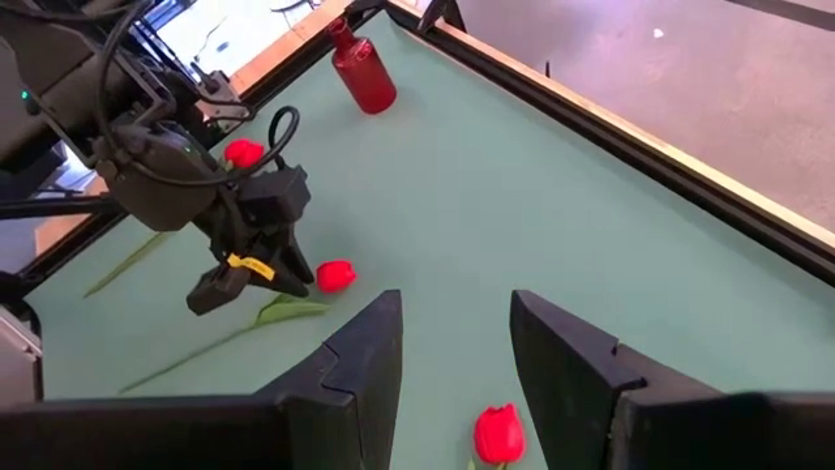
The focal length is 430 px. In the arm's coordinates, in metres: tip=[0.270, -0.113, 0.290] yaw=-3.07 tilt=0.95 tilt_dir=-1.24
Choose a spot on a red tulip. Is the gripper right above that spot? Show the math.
Red tulip: at (500, 431)
Spot straight below the gripper: (558, 435)
Offset right in the picture ≈ -0.044 m
Offset up in the picture ≈ 0.002 m
Picture right, in the arm's axes = (cos(yaw), sin(yaw)) = (cos(-3.07), sin(-3.07)) = (-0.997, -0.072)
Picture up, in the arm's axes = (-sin(yaw), cos(yaw)) = (0.072, -0.997)
Move = offset right × picture right + offset up × picture up = -0.044 × (-0.997, -0.072) + 0.002 × (0.072, -0.997) = (0.044, 0.001) m
Goal = tip + move = (0.270, -0.113) + (0.044, 0.001) = (0.314, -0.112) m
Distance to move = √(0.044² + 0.001²) = 0.044 m
Lined up (within 0.02 m)? 0.044 ≥ 0.02, so no
